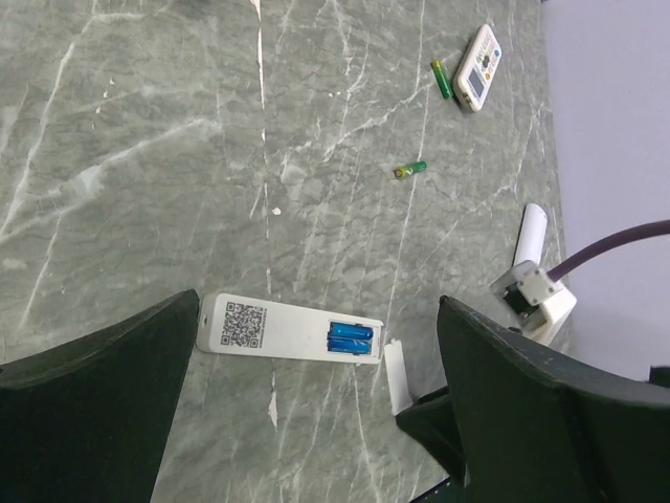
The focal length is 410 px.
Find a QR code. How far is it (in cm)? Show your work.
Position in the image: (245, 320)
Endpoints: (240, 346), (247, 305)
Apparent size = √((247 − 240)² + (346 − 305)²) = 42 px
Actual size ≈ 2.5 cm
Depth = focal length × actual size ÷ apparent size = 410 × 2.5 ÷ 42 = 24.4 cm
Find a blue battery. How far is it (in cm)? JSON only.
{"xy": [342, 330], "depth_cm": 30.7}
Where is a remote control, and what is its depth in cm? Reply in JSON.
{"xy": [479, 62], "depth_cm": 49.4}
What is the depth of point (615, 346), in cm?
67.4
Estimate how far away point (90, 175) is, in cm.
22.1
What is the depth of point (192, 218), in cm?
25.7
